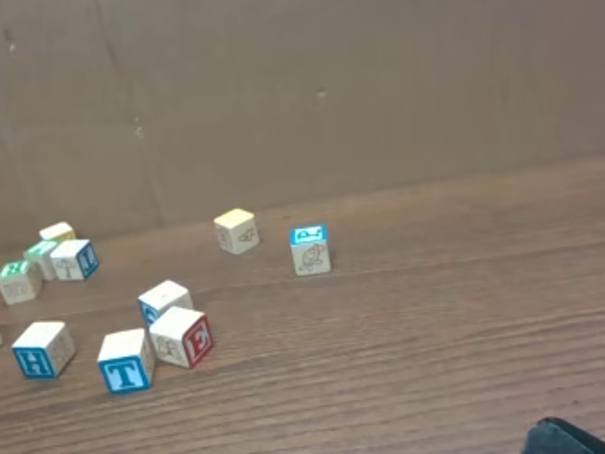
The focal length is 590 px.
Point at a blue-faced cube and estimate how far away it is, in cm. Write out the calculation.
Location: (125, 355)
Edges: (121, 331), (132, 392)
Apparent size = sqrt((132 - 121)^2 + (392 - 331)^2) = 62 px
True size: about 4.2 cm
Depth = focal length * true size / apparent size = 590 * 4.2 / 62 = 40.0 cm
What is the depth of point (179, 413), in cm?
37.6
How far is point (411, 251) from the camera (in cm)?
49.7
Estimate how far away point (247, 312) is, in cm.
46.5
